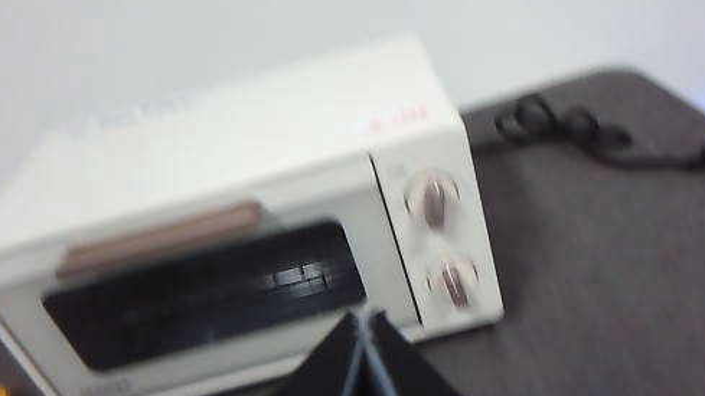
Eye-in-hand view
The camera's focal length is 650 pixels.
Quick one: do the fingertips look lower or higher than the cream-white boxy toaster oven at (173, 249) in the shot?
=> Lower.
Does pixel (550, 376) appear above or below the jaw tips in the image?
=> Below.
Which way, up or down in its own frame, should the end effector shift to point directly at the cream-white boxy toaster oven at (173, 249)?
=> Down.
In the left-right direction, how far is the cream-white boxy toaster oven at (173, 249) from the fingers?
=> 12.6 centimeters to the left.
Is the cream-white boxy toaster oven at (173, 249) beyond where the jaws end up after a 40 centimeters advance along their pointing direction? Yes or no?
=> No.
